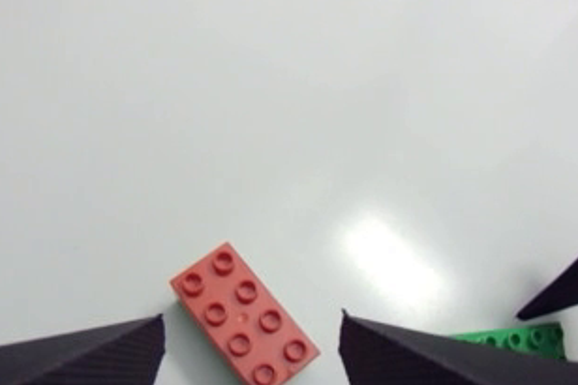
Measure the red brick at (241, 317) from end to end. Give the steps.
Actual span ≈ 6.3 cm
Edge pixels: (196, 261), (290, 378)
Span in pixels = √((290 − 196)² + (378 − 261)²) = 150 px
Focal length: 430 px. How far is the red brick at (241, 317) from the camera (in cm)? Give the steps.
Depth = focal length × actual span ÷ span in pixels = 430 × 6.3 ÷ 150 = 18.1 cm
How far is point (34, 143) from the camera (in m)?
0.239
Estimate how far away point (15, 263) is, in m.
0.203
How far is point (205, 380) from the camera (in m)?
0.183
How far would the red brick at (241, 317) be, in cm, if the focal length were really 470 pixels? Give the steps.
Depth = focal length × actual span ÷ span in pixels = 470 × 6.3 ÷ 150 = 19.7 cm
